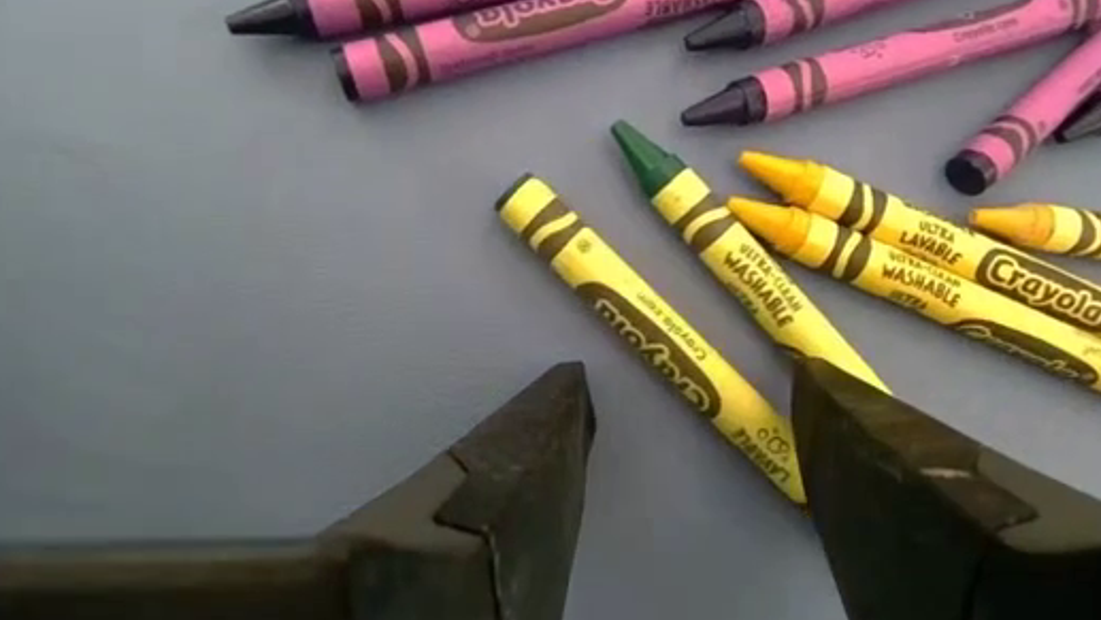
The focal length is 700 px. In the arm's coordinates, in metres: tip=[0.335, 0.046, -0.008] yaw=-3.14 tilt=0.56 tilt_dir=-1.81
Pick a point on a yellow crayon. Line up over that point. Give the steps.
Yellow crayon: pixel (646, 327)
Where the gripper would land: (681, 402)
Error right in the image ≈ -0.007 m
Error up in the image ≈ 0.011 m
Image right, in the arm's axes = (cos(yaw), sin(yaw)) = (cos(-3.14), sin(-3.14)) = (-1.000, -0.002)
Image up, in the arm's axes = (-sin(yaw), cos(yaw)) = (0.002, -1.000)
Move = error right × image right + error up × image up = -0.007 × (-1.000, -0.002) + 0.011 × (0.002, -1.000) = (0.007, -0.011) m
Target = tip + move = (0.335, 0.046) + (0.007, -0.011) = (0.342, 0.035) m
Length of the move = √(0.007² + (-0.011)²) = 0.013 m
Lined up before the move (within 0.02 m)? 0.013 < 0.02, so yes
